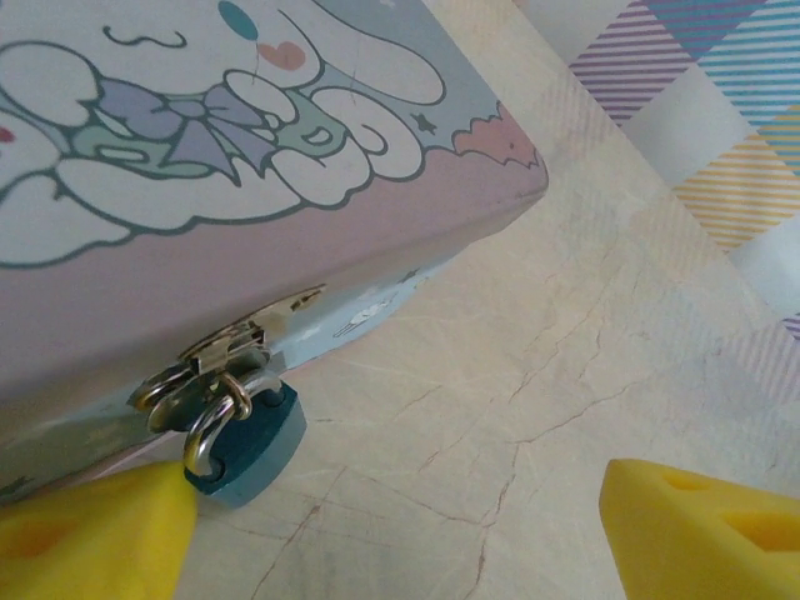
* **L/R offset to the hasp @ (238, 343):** left by 2.4cm
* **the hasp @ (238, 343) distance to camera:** 7.3cm
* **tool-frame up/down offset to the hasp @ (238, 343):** up by 3.5cm
